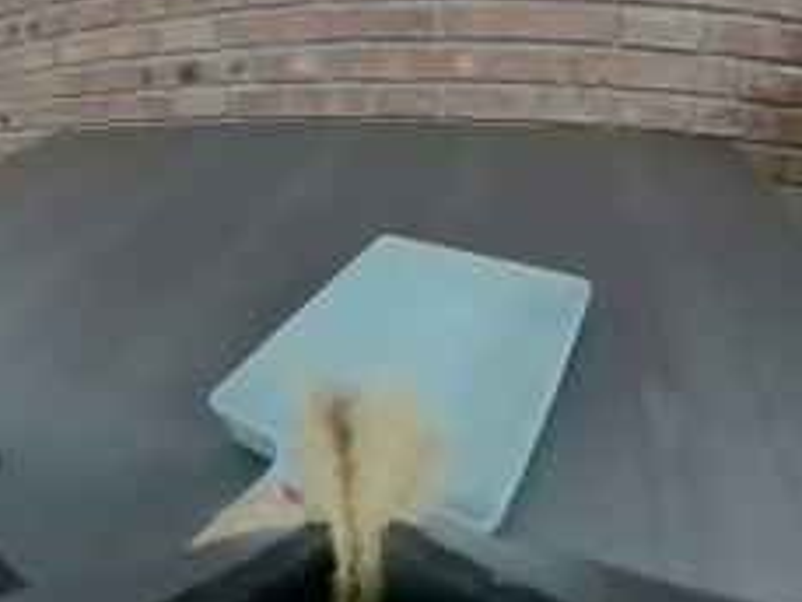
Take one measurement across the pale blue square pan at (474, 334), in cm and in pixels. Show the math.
Actual size ~ 17.2 cm
Edge pixels: (270, 336), (548, 410)
Size in the image = sqrt((548 - 270)**2 + (410 - 336)**2) = 288 px
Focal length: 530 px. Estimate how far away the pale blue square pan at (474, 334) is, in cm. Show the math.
Distance = focal length * actual size / size in the image = 530 * 17.2 / 288 = 31.7 cm
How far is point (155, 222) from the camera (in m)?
0.549
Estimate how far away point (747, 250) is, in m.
0.420
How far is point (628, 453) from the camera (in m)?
0.262
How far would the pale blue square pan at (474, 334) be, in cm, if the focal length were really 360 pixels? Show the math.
Distance = focal length * actual size / size in the image = 360 * 17.2 / 288 = 21.5 cm
